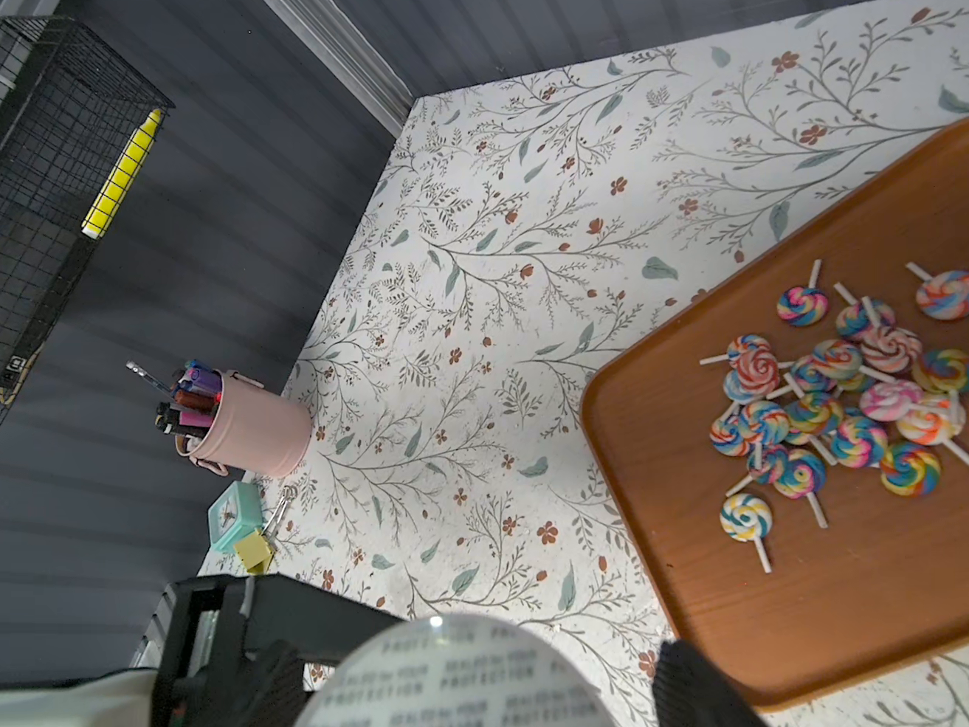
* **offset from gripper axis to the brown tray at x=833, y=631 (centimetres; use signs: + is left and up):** (-18, -13)
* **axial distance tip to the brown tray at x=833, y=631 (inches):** 5
